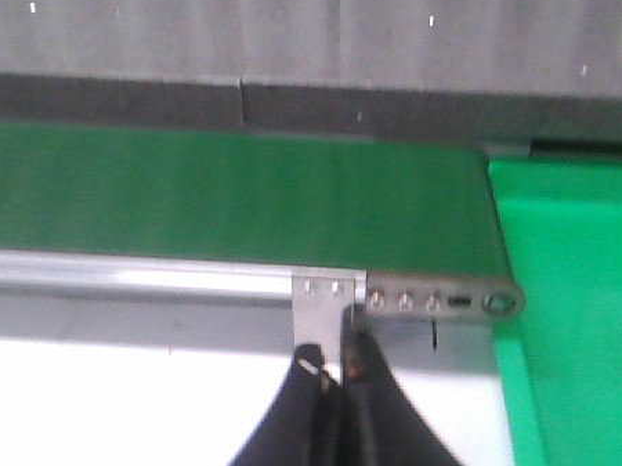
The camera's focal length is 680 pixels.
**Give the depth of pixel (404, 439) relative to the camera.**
~8.2 centimetres

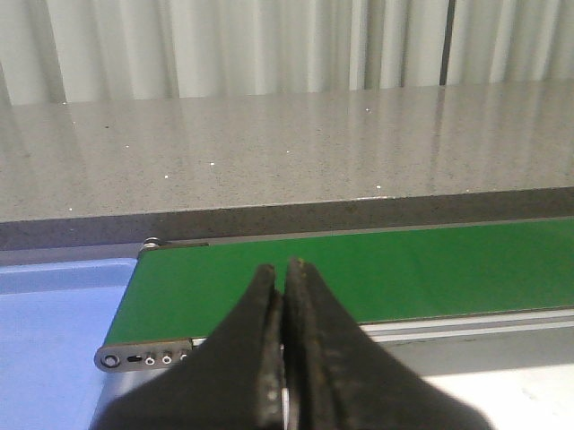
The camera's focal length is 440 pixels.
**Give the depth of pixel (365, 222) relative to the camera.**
~56.5 centimetres

